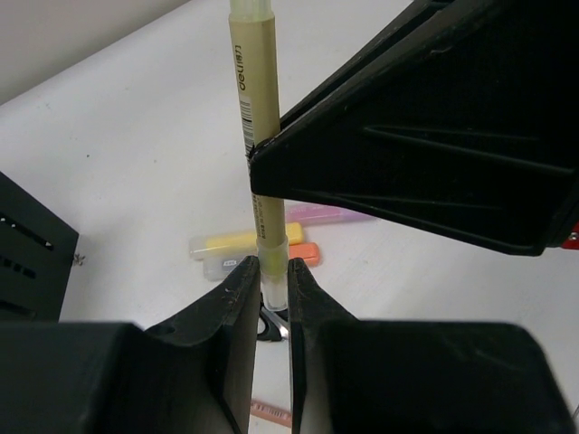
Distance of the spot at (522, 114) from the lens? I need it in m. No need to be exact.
Approximately 0.08 m
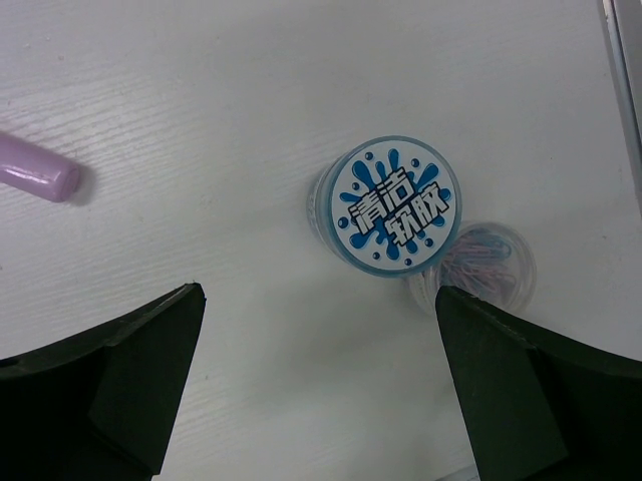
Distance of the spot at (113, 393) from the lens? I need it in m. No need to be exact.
Approximately 0.09 m
